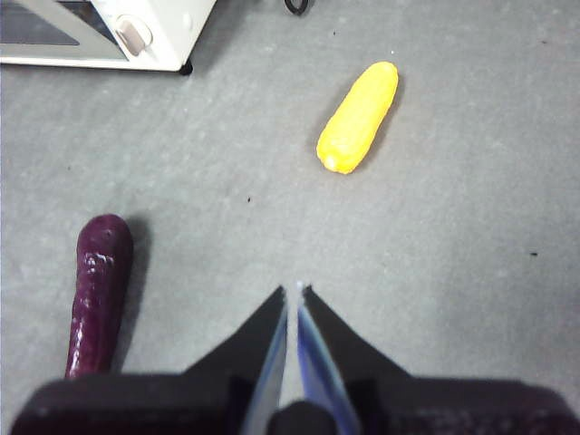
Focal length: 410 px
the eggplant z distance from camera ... 346 mm
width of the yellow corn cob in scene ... 40 mm
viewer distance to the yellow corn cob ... 356 mm
